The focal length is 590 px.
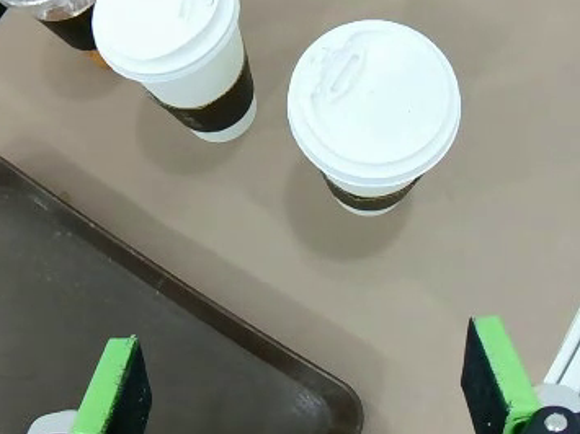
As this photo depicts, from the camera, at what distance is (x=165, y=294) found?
44.8 centimetres

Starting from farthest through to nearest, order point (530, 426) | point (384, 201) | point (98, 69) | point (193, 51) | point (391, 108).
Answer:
point (98, 69)
point (384, 201)
point (193, 51)
point (391, 108)
point (530, 426)

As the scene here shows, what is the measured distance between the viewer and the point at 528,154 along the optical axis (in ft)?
1.464

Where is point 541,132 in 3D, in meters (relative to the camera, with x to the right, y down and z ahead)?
(0.205, -0.064, 0.449)

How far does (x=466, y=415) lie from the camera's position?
16.27 inches

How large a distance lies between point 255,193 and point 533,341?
0.245 metres

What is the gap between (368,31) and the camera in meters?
0.301

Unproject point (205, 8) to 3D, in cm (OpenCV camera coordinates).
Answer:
(-4.6, -11.6, 31.3)

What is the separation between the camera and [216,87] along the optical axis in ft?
1.210

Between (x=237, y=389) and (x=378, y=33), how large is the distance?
0.896ft

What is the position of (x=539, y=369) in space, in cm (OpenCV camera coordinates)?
(19.0, 11.7, 41.3)

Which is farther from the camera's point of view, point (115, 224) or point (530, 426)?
point (115, 224)

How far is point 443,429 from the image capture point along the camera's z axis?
1.354 ft

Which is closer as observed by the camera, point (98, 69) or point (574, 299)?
point (574, 299)

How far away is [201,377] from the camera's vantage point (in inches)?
17.10

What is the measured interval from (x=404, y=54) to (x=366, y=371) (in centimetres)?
23.7

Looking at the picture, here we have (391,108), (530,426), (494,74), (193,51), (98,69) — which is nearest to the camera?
(530,426)

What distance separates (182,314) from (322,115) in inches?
8.69

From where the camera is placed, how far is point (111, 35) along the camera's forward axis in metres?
0.319

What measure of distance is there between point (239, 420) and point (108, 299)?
14.1cm

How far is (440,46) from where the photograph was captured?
18.59 inches

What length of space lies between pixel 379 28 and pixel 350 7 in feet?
0.669

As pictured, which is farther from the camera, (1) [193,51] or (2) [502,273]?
(2) [502,273]
